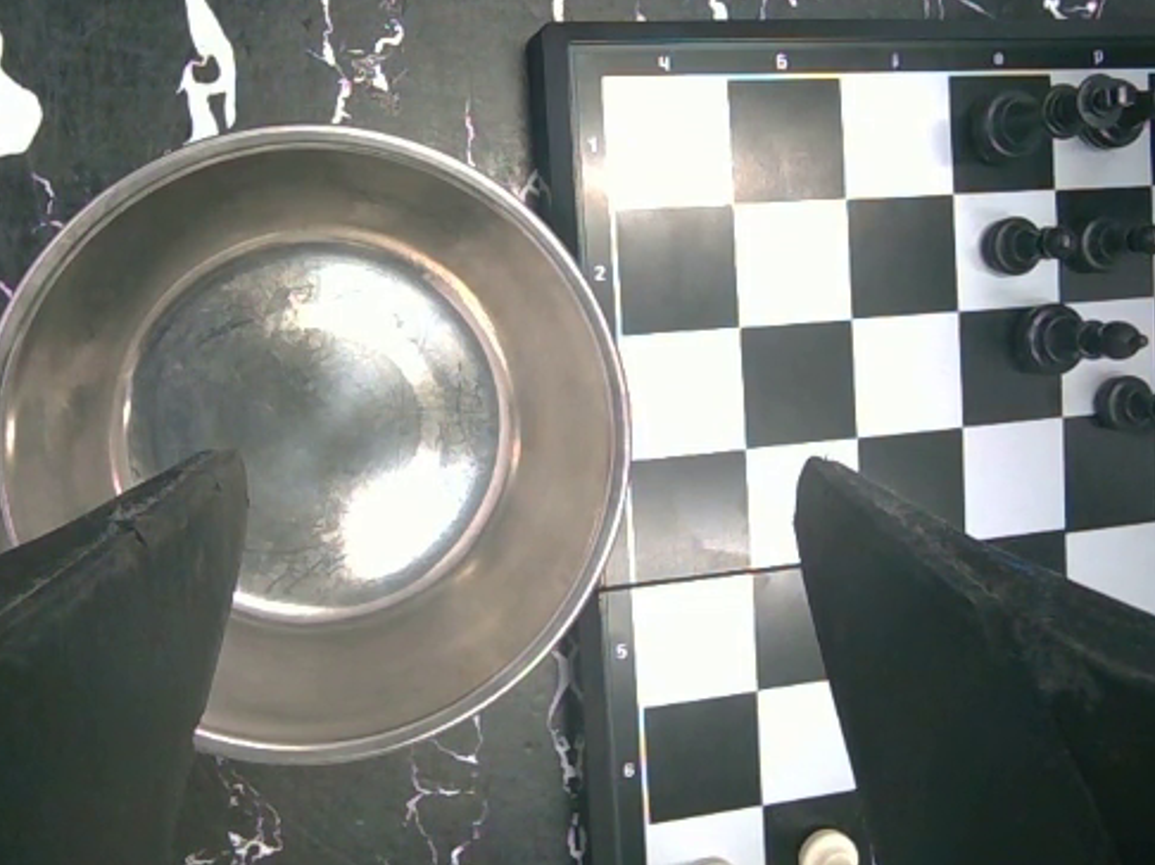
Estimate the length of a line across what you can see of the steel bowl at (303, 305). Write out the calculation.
True size ≈ 13.8 cm
Opposite edges: (84, 210), (546, 652)
Size in pixels = √((546 - 84)² + (652 - 210)²) = 639 px
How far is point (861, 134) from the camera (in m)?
0.270
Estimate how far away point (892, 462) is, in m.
0.277
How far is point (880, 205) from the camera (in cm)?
27.2
